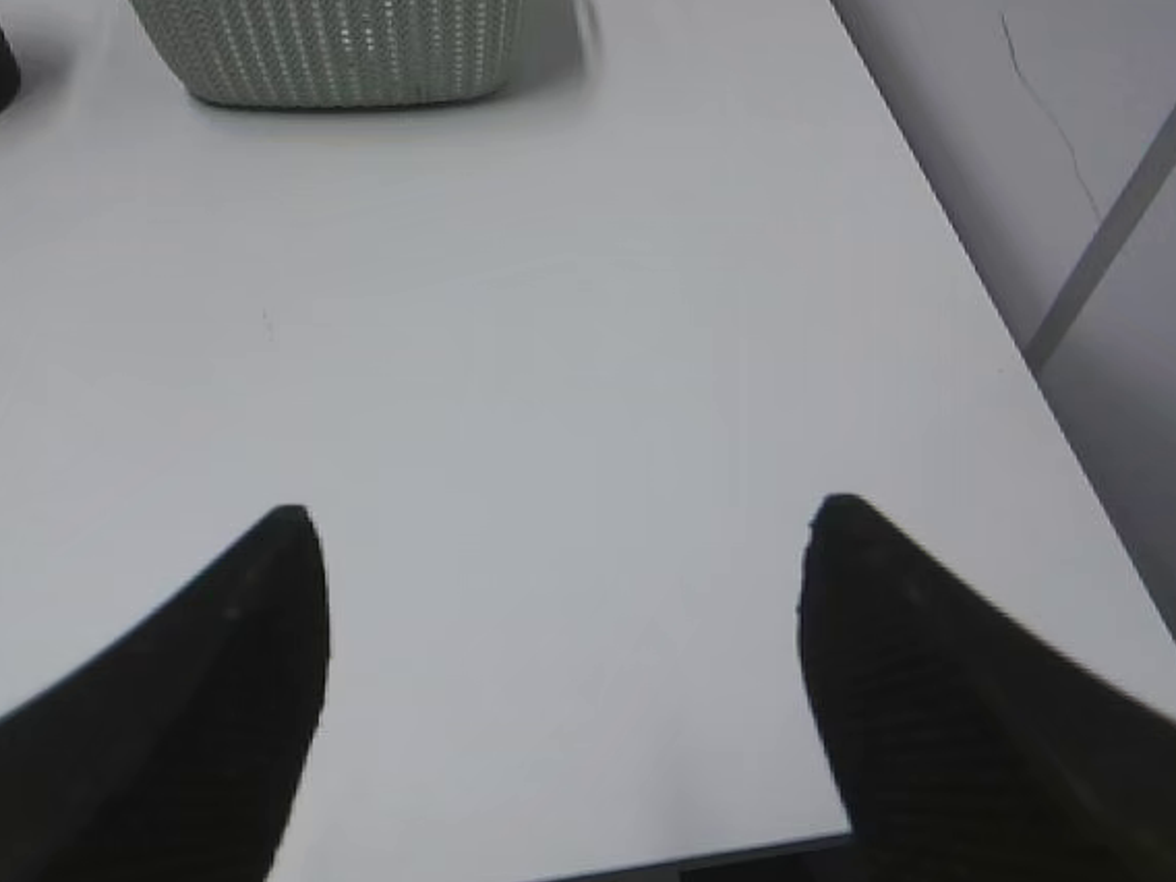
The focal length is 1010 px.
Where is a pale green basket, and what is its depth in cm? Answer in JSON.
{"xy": [332, 5], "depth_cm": 45.2}
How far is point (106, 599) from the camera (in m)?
0.35
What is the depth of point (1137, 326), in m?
0.39
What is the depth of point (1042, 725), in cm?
7.5
